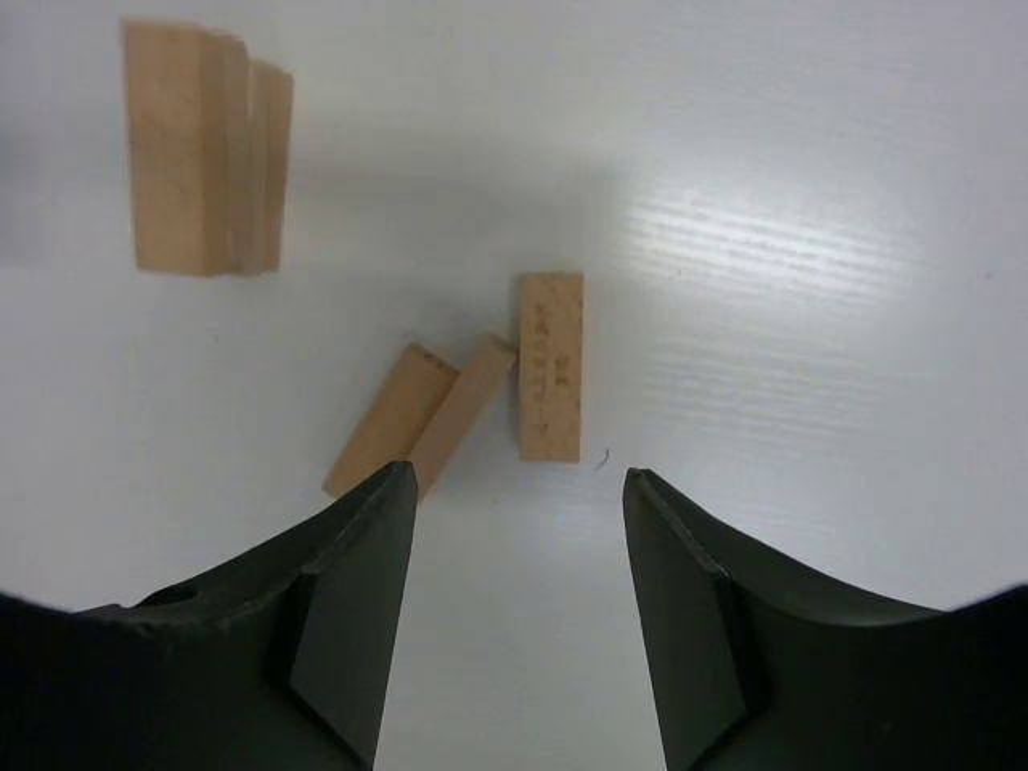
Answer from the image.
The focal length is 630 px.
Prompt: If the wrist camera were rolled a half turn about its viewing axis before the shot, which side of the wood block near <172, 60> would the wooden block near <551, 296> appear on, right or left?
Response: left

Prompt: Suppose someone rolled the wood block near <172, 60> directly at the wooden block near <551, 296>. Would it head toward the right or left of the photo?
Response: right

